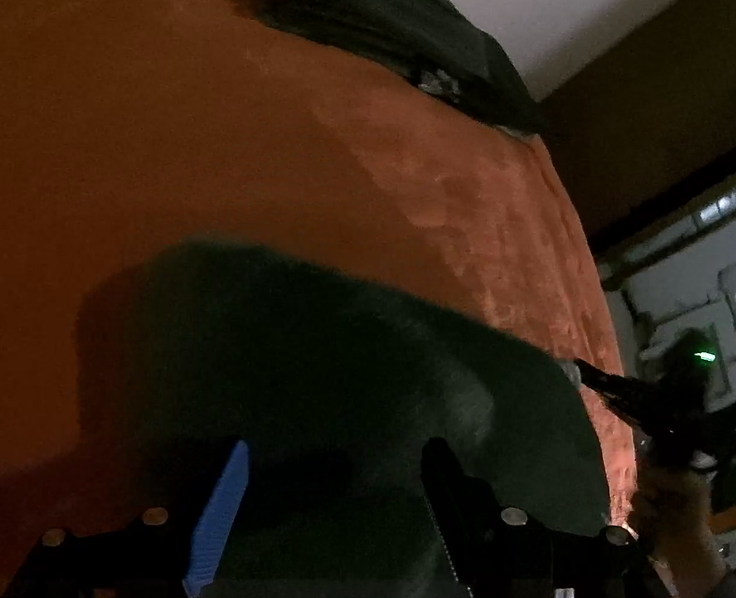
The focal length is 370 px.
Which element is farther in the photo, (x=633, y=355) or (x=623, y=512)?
(x=633, y=355)

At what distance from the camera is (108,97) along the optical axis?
0.234m

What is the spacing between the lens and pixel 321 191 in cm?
31.7

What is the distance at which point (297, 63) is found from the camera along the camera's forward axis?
40.1 centimetres

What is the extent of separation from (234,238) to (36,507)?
21.5 cm

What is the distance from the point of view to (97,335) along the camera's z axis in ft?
0.558

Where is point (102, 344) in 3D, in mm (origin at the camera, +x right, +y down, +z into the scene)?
(-148, 22, 169)

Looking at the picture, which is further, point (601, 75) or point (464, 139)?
point (601, 75)

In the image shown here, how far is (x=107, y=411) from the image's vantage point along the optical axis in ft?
0.511

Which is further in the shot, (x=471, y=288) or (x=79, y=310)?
(x=471, y=288)

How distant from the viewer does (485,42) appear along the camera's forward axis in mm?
561

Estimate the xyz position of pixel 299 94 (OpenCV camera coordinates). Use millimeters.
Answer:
(-70, -230, 369)

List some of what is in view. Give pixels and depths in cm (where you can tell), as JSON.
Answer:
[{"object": "dark green garment", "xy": [338, 359]}, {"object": "orange blanket", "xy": [35, 177], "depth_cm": 17.5}]

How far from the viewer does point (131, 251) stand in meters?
0.202

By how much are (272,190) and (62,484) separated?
0.840 feet

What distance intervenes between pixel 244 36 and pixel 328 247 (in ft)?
1.101

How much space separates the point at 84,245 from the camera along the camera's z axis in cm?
18.4

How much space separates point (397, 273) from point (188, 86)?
10.65 inches
